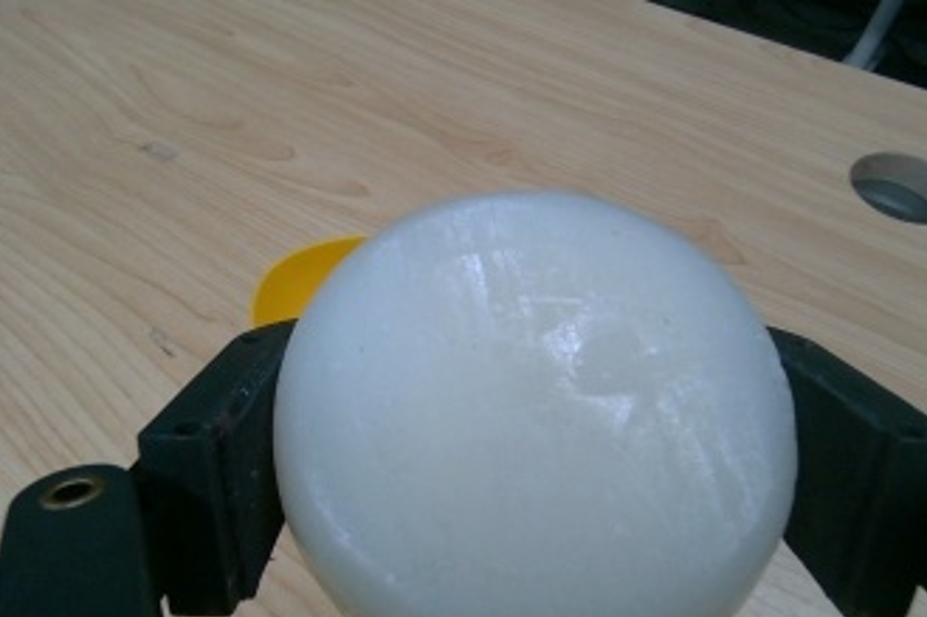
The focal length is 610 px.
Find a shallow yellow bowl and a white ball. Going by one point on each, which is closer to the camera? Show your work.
Shallow yellow bowl: at (288, 285), depth ≈ 19.8 cm
White ball: at (536, 443), depth ≈ 6.7 cm
Comparison: 6.7 < 19.8
Closer: white ball
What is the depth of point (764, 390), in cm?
7.2
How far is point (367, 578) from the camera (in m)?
0.066
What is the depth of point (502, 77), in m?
0.347
